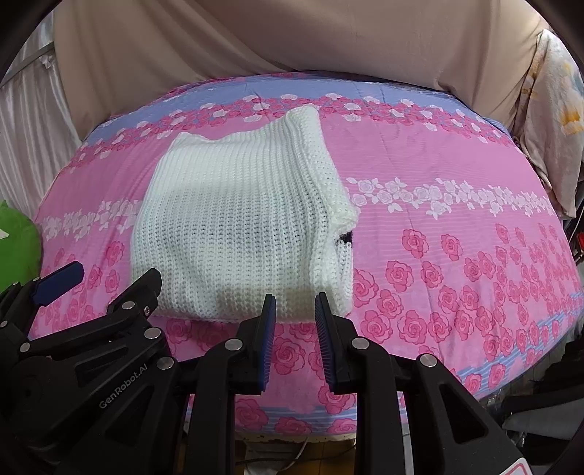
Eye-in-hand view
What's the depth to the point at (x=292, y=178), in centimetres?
approx. 19.6 centimeters

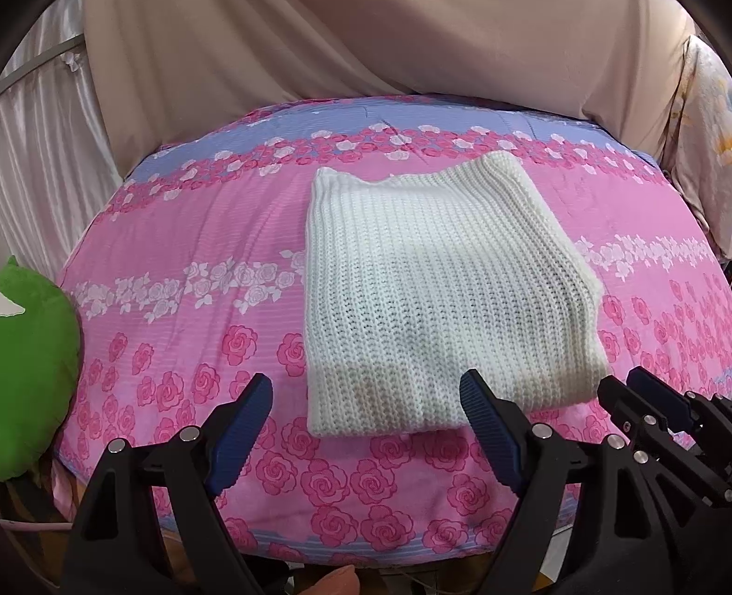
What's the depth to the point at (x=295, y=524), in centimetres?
approx. 15.2 centimeters

